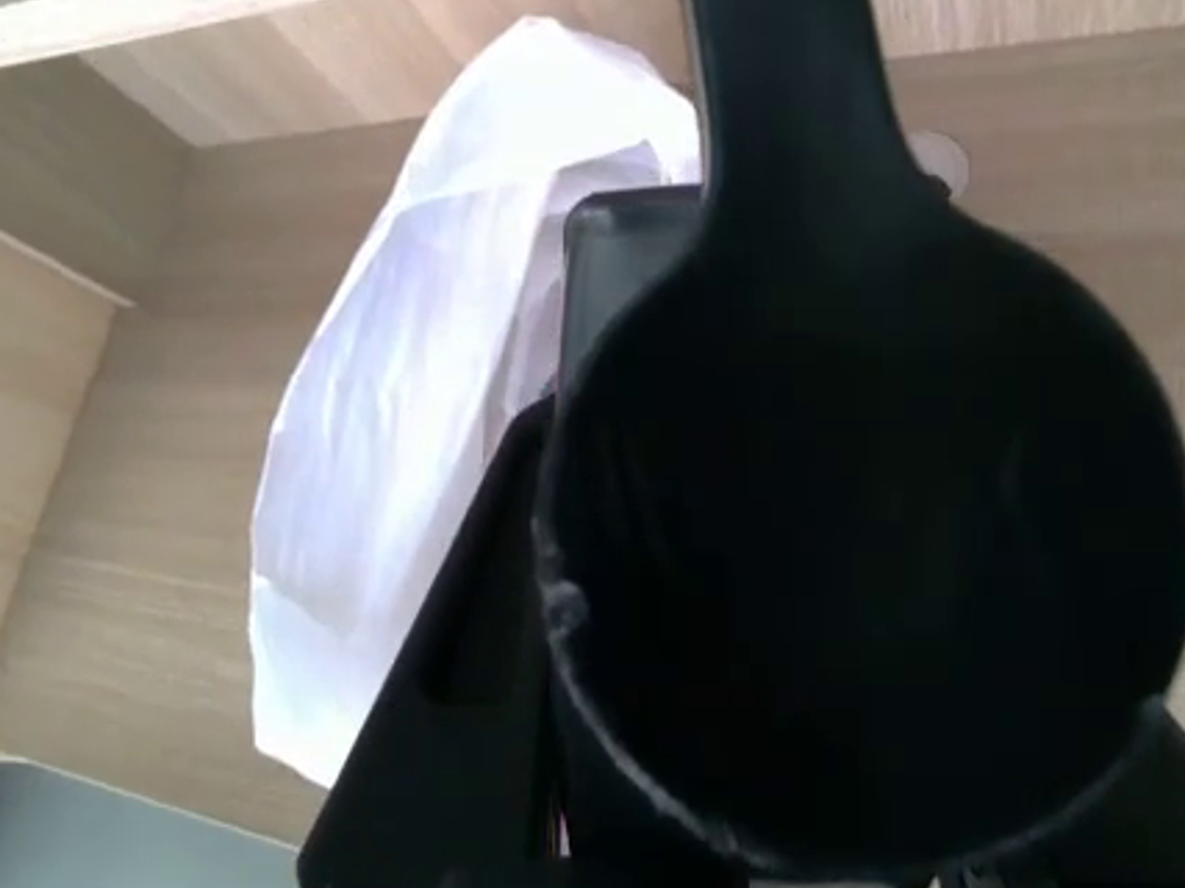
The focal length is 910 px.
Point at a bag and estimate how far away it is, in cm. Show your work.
Position in the image: (561, 123)
Edges: (253, 658), (623, 49)
Size in the image = √((623 − 253)² + (658 − 49)²) = 713 px
True size ≈ 32.9 cm
Distance = focal length × true size ÷ size in the image = 910 × 32.9 ÷ 713 = 42.0 cm
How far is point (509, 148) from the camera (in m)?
0.45
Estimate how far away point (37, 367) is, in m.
0.64
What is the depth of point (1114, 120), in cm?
44.7
